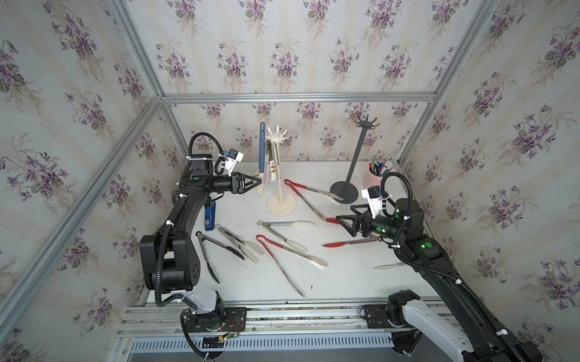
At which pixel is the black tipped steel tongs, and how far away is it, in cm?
(202, 236), 92.7 cm
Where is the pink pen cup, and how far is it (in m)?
(376, 168), 1.046 m
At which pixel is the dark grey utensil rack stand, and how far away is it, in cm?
(344, 192), 108.5 cm
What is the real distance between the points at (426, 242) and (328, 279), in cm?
41.0
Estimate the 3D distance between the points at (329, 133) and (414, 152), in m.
0.471
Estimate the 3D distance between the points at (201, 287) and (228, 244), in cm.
34.5
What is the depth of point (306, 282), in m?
0.830
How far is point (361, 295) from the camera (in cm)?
80.1
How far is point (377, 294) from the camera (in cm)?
80.4
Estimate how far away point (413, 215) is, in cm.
54.3
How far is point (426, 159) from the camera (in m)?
1.064
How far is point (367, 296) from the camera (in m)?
0.797
